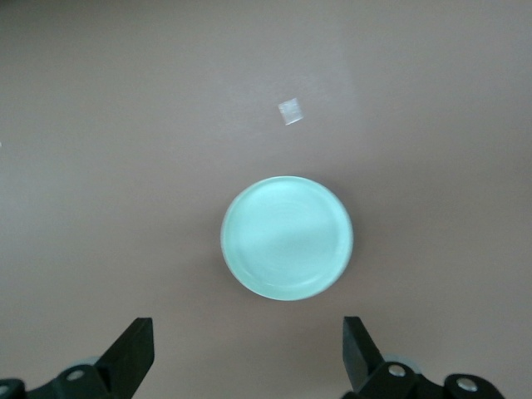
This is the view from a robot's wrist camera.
In this picture, how far from the camera is the plate near 287,234 in mm? Number only.
480
Could you tell me whether the plate near 287,234 would fit into a gap 400 mm wide? Reply YES or NO.
YES.
